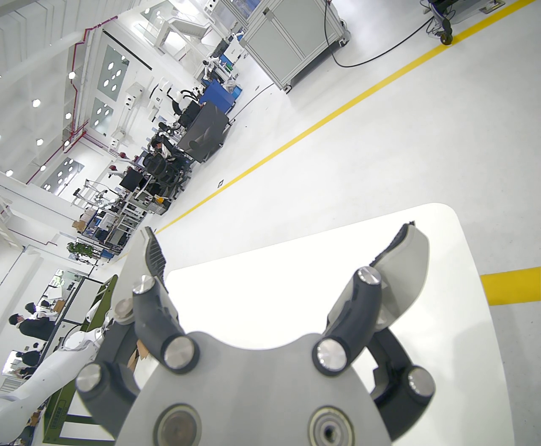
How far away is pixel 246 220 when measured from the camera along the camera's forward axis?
5.987 ft

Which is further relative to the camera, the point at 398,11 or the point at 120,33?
the point at 120,33

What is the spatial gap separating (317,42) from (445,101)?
1923mm

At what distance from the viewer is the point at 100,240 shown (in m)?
4.175

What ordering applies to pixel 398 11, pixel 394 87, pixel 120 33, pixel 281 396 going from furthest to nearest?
pixel 120 33 → pixel 398 11 → pixel 394 87 → pixel 281 396

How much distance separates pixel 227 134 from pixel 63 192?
5321mm

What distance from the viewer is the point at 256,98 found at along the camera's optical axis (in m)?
3.523

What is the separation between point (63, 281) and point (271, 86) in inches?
237.57

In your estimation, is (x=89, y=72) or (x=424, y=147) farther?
(x=89, y=72)

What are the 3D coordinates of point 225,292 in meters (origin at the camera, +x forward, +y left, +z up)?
(0.555, 0.115, -0.223)

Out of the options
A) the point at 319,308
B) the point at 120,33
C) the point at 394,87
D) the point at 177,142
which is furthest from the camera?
the point at 120,33

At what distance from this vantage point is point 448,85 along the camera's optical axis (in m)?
1.023

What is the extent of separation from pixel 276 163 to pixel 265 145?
48.9cm

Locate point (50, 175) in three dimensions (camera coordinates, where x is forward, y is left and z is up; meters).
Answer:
(5.221, 6.085, 1.016)

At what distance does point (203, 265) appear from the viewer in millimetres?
728

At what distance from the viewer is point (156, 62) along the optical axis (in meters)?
5.495

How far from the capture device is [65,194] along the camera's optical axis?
5.290 metres

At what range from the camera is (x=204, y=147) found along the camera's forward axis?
3.226m

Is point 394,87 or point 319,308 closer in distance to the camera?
point 319,308

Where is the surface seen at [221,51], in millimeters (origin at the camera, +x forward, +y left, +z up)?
(5223, 1206, 4303)

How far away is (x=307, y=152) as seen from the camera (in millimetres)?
1700

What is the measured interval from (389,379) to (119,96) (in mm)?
8423

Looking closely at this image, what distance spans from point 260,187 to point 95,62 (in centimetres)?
730.1
